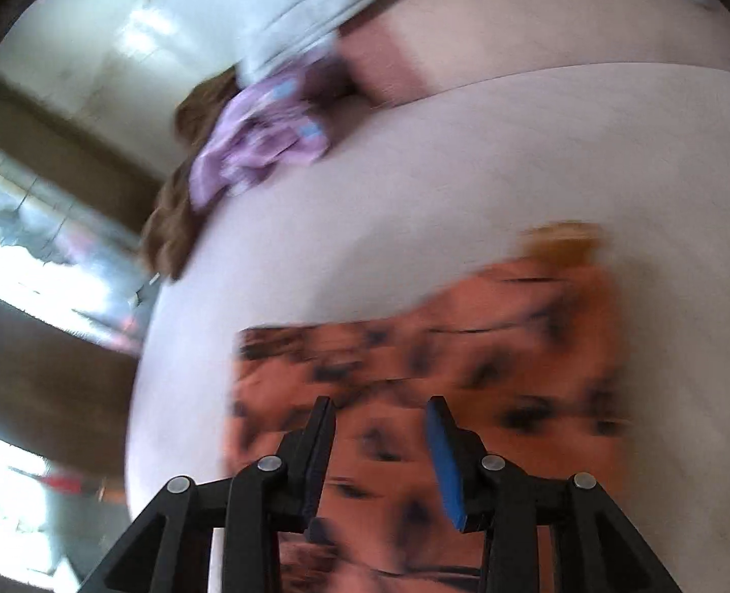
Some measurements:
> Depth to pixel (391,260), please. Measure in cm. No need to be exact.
19 cm.
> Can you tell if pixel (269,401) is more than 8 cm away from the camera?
Yes.
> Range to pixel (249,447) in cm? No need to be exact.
16 cm.
